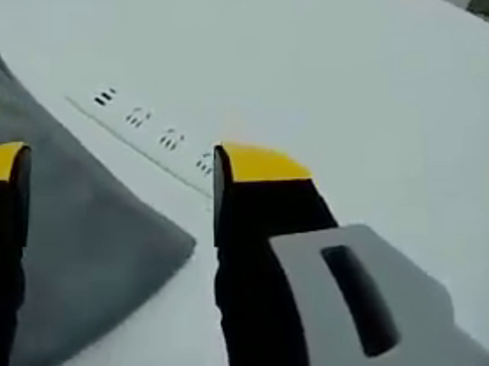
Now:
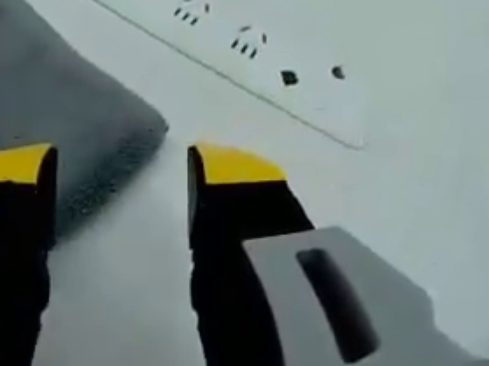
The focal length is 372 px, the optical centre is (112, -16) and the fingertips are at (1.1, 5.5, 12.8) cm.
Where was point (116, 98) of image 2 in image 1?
[155, 224]
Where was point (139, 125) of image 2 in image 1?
[176, 245]
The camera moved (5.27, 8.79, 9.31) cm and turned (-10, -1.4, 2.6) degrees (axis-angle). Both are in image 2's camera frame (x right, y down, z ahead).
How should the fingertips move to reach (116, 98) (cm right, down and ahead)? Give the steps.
In image 1: (155, 224)
Lens distortion: too large to triangulate
Depth ≈ 17.6 cm
Right of the camera ≈ 0.2 cm
Down from the camera ≈ 5.6 cm
Offset = (right, down, depth) − fingertips = (0.2, 5.6, 17.6) − (1.1, 5.5, 12.8) = (-0.9, 0.1, 4.8) cm
Is that point where the fingertips would close? no
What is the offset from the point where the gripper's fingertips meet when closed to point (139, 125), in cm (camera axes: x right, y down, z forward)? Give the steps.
In image 1: (176, 245)
Lens distortion: too large to triangulate
Depth ≈ 16.7 cm
Right of the camera ≈ 1.3 cm
Down from the camera ≈ 6.7 cm
Offset = (right, down, depth) − fingertips = (1.3, 6.7, 16.7) − (1.1, 5.5, 12.8) = (0.2, 1.2, 3.9) cm
Is that point where the fingertips would close? no
